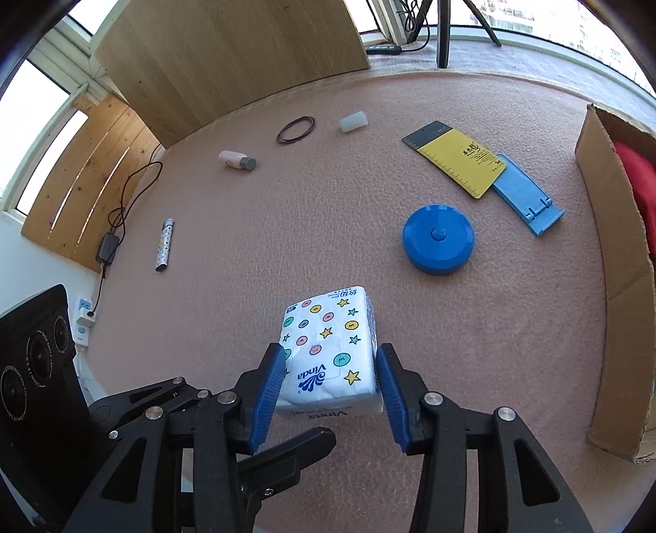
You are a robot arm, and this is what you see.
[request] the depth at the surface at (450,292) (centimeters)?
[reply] around 15 centimeters
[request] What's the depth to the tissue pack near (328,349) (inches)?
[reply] around 5 inches
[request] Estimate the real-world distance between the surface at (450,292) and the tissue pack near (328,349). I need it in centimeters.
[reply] around 9 centimeters
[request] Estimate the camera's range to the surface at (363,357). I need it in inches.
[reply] around 4 inches
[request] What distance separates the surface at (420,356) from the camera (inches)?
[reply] around 6 inches
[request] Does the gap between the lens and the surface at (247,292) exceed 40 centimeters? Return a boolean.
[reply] false
